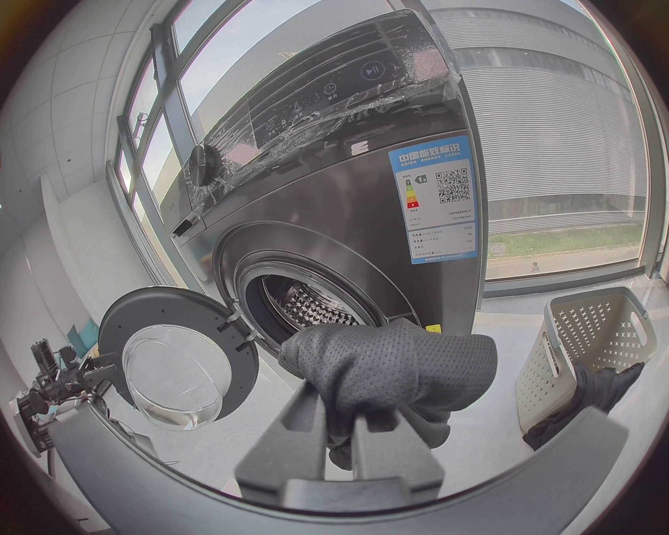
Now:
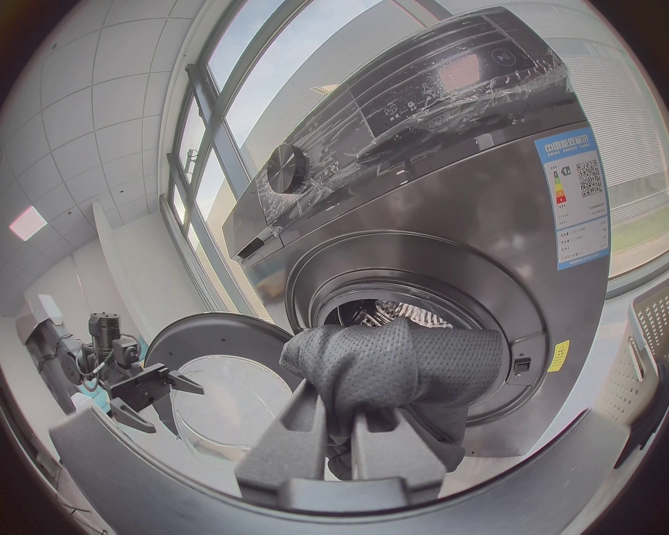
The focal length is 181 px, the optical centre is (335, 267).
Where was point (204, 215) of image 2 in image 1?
[150, 182]
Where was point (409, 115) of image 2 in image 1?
[280, 131]
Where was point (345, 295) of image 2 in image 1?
[257, 270]
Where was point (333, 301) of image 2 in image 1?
[249, 275]
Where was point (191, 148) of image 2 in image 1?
[142, 112]
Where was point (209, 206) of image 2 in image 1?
[156, 172]
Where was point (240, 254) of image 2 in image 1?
[175, 232]
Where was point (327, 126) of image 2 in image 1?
[231, 133]
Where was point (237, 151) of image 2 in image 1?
[187, 117]
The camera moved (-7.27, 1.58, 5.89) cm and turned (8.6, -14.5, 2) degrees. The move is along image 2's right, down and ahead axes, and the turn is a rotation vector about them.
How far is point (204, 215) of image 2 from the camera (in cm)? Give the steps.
Same point in image 1: (150, 182)
Lens distortion: too large to triangulate
Estimated depth ≈ 210.1 cm
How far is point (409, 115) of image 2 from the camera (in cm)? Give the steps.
Same point in image 1: (280, 131)
Lens distortion: too large to triangulate
Estimated depth ≈ 10.9 cm
